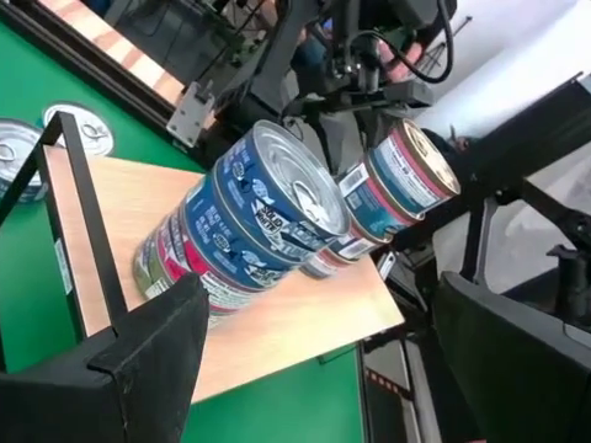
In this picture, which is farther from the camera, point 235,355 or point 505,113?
point 505,113

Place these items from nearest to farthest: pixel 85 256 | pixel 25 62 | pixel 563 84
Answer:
pixel 85 256, pixel 25 62, pixel 563 84

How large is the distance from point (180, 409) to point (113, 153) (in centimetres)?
51.2

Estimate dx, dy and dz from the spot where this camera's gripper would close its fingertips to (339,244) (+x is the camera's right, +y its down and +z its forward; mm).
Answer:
(36, 2, 285)

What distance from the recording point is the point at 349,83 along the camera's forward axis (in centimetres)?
44.3

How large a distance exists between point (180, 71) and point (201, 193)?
2036mm

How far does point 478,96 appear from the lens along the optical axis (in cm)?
389.3

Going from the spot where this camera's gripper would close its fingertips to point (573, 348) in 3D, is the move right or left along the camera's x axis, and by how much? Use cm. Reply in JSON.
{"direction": "right", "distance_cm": 3.8}

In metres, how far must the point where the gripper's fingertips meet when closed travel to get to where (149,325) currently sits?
0.050

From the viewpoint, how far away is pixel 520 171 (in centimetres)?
64.3

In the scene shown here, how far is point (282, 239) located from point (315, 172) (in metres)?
0.064

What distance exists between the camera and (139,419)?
0.065m

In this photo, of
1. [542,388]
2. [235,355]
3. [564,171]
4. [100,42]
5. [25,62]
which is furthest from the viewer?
[564,171]

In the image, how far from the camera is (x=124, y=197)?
0.300 metres

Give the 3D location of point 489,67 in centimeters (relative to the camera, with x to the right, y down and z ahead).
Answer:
(187.6, -149.9, 391.4)

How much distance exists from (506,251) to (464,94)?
6.683 feet

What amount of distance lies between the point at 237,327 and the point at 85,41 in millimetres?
530

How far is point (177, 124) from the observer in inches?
24.92

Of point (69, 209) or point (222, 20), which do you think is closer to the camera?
point (69, 209)

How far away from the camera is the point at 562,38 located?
352.5cm

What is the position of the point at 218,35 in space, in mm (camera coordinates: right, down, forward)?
(-538, -1295, 2751)

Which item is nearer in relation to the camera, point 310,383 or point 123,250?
point 123,250

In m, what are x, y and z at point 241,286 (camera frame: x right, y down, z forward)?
(-0.033, 0.039, 0.239)

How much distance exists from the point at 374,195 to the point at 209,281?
0.185m

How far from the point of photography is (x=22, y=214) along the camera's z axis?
38.7 centimetres

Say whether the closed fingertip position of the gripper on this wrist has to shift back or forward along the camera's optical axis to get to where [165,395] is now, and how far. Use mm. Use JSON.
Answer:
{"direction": "back", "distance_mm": 35}

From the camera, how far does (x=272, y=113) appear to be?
0.605m
